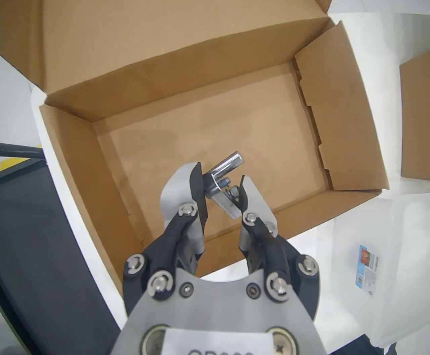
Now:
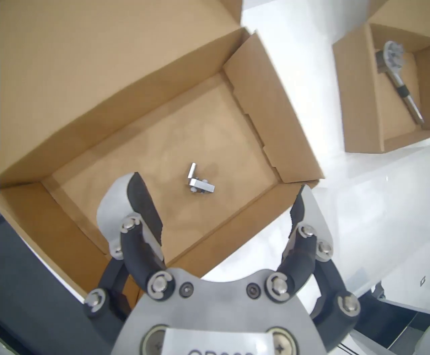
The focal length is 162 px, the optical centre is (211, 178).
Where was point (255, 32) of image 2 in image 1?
[340, 23]
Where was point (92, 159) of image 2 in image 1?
[146, 114]
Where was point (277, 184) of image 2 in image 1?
[326, 191]
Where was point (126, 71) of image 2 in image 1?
[210, 26]
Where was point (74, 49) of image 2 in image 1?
[166, 0]
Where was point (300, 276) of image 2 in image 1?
on the gripper
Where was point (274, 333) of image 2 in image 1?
on the gripper
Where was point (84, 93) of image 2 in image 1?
[166, 37]
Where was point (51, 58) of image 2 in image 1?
[142, 3]
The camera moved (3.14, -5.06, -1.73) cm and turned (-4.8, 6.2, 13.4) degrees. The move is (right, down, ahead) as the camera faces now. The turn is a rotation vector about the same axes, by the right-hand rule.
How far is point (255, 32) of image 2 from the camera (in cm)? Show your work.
Match in image 1: (340, 23)
Lens distortion: too large to triangulate
Depth ≈ 17.3 cm
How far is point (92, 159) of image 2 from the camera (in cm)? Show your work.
Match in image 1: (146, 114)
Lens distortion: small
Without the rotation = (146, 114) rotated by (4.8, -6.2, -13.4) degrees = (106, 114)
Parallax in y = 114 − 159 = -45 px
Pixels from centre = 114 − 178 = -64 px
Depth = (focal length × move down − pixels from centre × move ahead) / parallax = (162 × (-5.06) − (-64) × (-1.73)) / (-45) = (-819.72 − 110.72) / (-45) = -930.44 / (-45) = 20.7 cm
